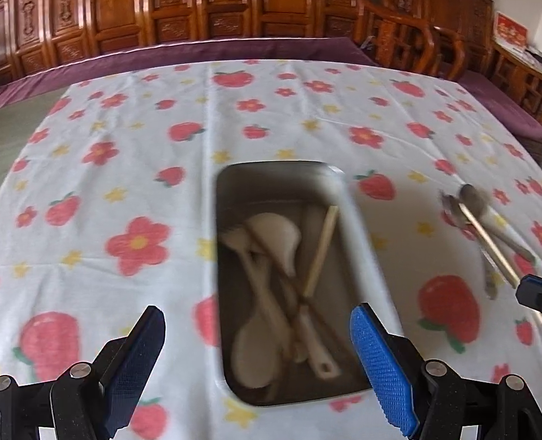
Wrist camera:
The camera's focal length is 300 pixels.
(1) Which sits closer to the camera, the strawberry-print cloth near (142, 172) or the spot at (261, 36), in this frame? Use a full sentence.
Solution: Between the strawberry-print cloth near (142, 172) and the spot at (261, 36), the lens is nearest to the strawberry-print cloth near (142, 172).
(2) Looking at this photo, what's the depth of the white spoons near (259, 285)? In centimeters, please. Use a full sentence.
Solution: The camera sees the white spoons near (259, 285) at a depth of 24.5 centimeters.
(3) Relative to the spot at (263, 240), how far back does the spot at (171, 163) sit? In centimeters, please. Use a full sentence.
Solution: The additional distance from the camera to the spot at (171, 163), beyond the spot at (263, 240), is 9.6 centimeters.
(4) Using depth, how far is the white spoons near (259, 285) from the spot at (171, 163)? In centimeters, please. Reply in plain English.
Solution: Straight-line distance, the white spoons near (259, 285) to the spot at (171, 163): 20.4 centimeters.
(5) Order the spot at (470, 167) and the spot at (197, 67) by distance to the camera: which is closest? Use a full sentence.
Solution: Between the spot at (197, 67) and the spot at (470, 167), the nearer to the camera turns out to be the spot at (470, 167).
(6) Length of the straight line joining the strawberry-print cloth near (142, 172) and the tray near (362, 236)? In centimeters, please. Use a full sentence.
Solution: The distance from the strawberry-print cloth near (142, 172) to the tray near (362, 236) is 26.7 centimeters.
